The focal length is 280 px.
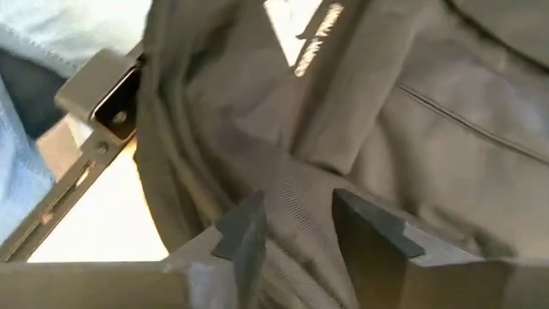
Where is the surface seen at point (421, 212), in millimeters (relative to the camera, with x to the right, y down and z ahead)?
(114, 45, 216)

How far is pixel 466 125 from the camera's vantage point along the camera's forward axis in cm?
24.0

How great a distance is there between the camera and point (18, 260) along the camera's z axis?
0.181 m

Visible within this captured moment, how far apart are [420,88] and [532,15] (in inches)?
6.74

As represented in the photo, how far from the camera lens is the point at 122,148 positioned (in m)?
0.204

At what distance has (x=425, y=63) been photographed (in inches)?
9.87

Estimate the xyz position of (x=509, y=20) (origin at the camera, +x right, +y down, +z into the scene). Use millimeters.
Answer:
(241, -138, 285)

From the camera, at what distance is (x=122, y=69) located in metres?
0.166

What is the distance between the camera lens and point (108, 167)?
0.203m

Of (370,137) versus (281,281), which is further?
(370,137)

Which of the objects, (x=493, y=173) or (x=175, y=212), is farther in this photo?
(x=493, y=173)

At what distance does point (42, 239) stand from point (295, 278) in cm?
17.0

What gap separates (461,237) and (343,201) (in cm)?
18.6

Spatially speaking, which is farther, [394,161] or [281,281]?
[394,161]

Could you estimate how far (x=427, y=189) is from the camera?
219 millimetres

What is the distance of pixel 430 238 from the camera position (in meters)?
0.066

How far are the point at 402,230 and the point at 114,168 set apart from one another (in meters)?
0.199

